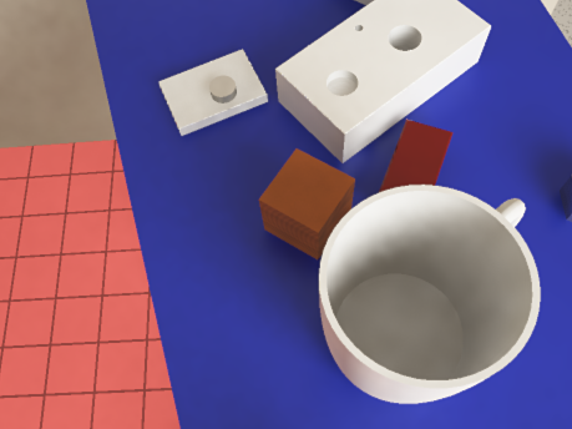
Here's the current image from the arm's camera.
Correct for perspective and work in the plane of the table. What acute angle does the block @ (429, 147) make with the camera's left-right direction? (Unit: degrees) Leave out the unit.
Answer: 68
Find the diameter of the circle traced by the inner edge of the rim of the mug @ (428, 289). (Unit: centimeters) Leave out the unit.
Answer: 9.0
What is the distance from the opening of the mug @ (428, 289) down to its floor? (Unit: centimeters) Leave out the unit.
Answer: 9.4
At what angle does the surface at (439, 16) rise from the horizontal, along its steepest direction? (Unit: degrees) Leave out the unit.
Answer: 0
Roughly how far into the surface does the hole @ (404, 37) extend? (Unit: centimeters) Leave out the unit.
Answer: 2.0
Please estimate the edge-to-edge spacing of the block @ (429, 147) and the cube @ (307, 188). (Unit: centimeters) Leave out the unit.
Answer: 1.7
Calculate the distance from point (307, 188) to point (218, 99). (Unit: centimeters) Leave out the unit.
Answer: 11.7
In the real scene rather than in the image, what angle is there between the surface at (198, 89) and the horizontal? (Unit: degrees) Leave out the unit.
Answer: 0
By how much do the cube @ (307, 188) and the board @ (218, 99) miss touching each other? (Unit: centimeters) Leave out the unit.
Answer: 7.4
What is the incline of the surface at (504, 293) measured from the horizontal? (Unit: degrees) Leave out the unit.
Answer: 88
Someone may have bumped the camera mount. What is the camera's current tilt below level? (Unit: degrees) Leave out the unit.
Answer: 63
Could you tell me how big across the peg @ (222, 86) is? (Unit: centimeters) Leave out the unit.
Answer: 2.0
